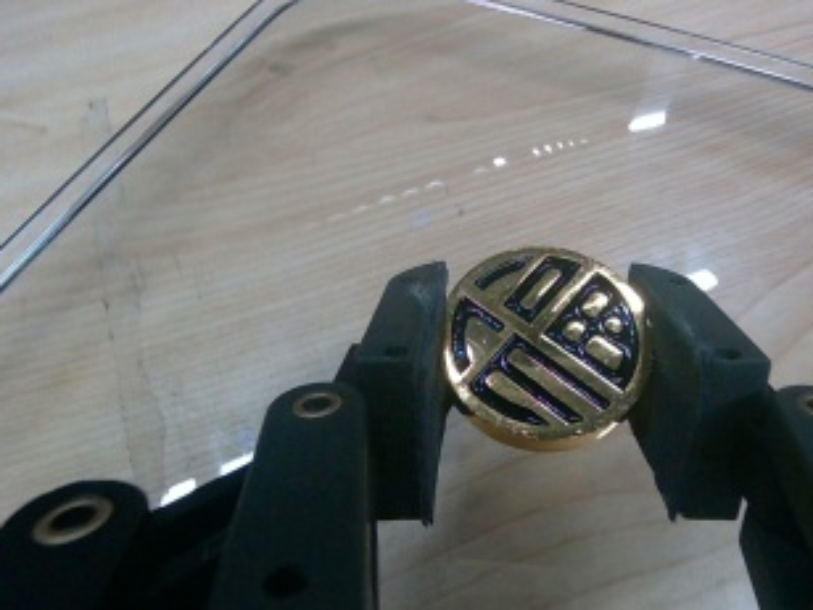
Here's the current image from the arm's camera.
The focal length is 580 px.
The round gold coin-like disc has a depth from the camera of 9cm.
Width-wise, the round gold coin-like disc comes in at 3cm.
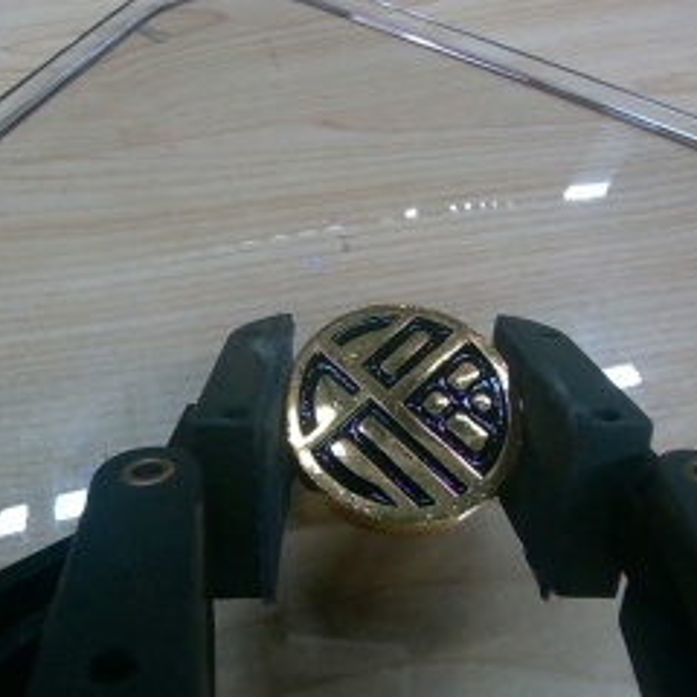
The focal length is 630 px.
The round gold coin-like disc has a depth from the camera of 8cm.
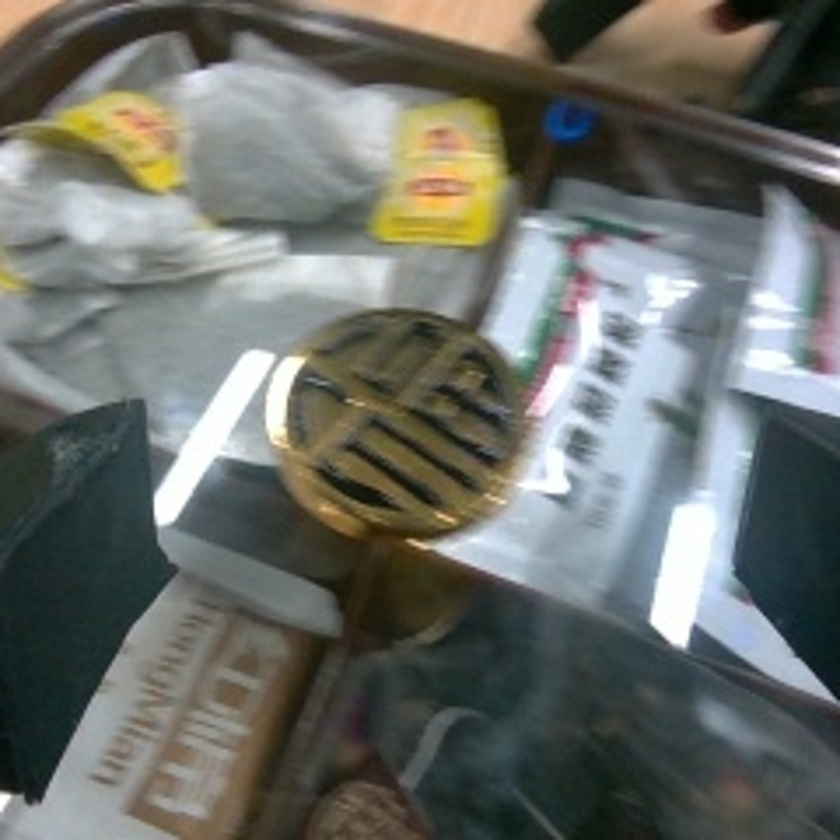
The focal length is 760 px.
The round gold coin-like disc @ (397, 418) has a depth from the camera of 9cm.
